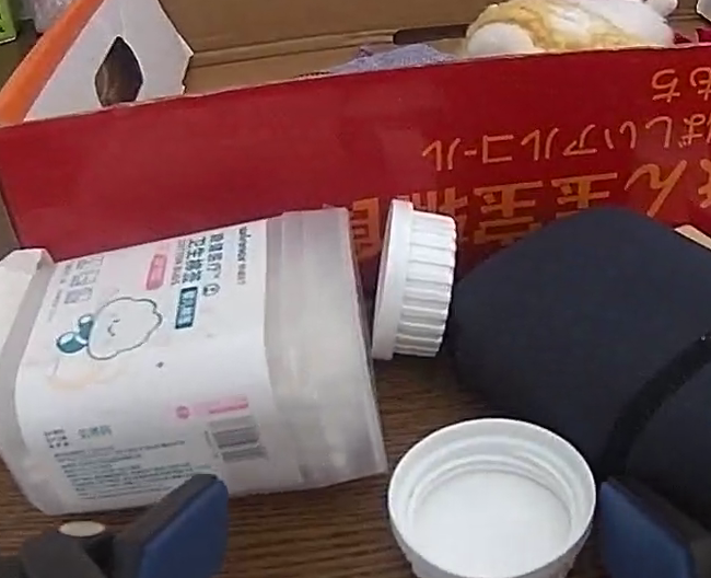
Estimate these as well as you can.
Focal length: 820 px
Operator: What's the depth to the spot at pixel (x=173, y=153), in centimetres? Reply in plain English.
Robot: The range from the camera to the spot at pixel (x=173, y=153) is 20.9 centimetres.
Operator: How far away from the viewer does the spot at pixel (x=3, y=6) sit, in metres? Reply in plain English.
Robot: The estimated depth of the spot at pixel (x=3, y=6) from the camera is 0.531 metres.
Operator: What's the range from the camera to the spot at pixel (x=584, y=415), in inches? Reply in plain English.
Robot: The spot at pixel (x=584, y=415) appears at a camera distance of 6.5 inches.
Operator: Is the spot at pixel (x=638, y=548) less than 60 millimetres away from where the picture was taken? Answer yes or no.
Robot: No
